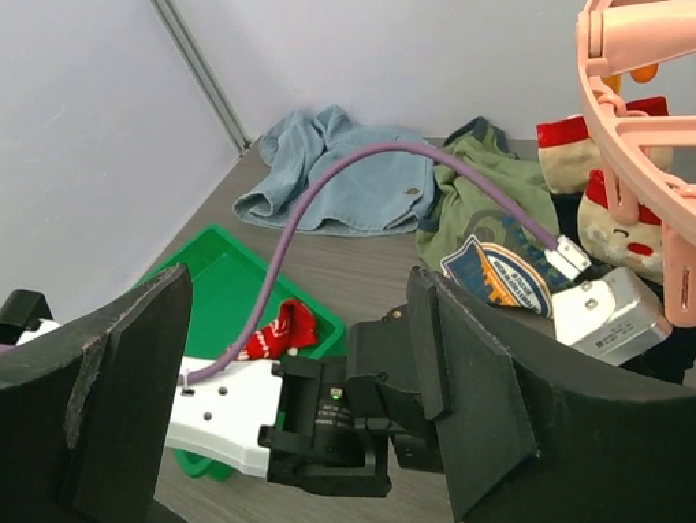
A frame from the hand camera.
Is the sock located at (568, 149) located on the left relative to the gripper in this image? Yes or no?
No
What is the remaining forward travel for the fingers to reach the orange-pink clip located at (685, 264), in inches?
2in
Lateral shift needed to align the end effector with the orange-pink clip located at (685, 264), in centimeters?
Right by 16cm
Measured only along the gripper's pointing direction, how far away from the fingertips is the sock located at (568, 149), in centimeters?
15cm
